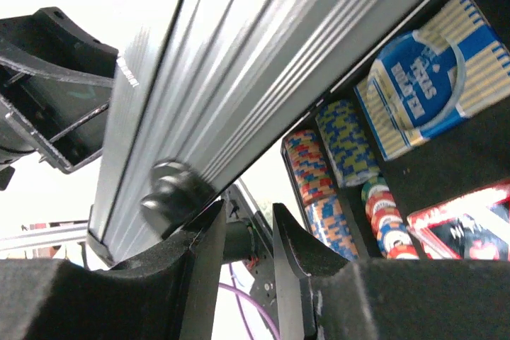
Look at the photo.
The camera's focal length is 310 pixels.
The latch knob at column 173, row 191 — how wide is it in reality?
Approximately 2.7 cm.

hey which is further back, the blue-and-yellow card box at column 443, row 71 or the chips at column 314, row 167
My answer is the chips.

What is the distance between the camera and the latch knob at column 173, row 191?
Approximately 11.0 cm.

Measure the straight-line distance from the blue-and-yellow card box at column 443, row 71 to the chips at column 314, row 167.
Just about 13.3 cm.

